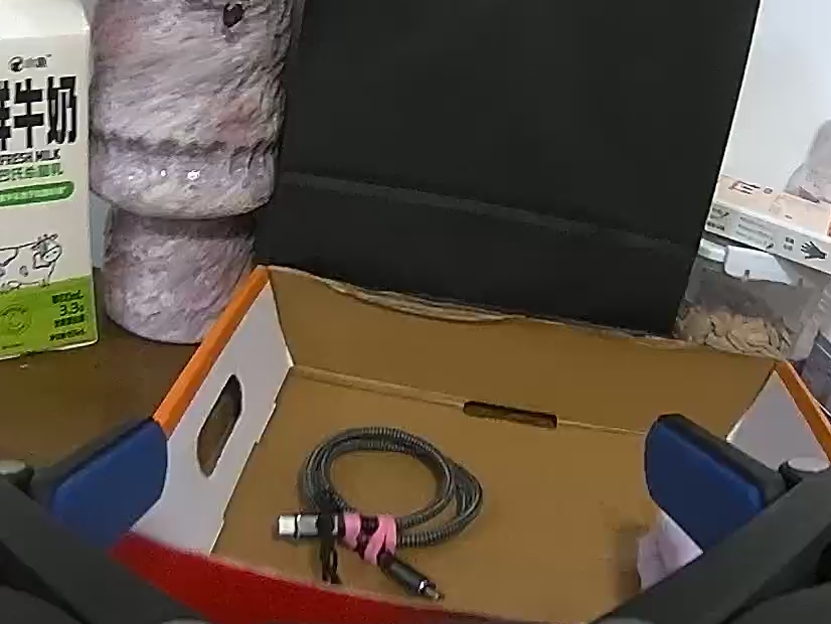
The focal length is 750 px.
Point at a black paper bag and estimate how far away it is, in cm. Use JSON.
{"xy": [519, 57], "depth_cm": 40.2}
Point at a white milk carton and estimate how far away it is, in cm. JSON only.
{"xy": [27, 39], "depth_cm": 35.6}
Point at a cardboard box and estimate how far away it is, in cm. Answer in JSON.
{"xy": [547, 412], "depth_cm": 45.0}
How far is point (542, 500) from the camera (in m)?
0.384
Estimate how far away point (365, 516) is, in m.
0.324
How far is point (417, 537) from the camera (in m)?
0.333
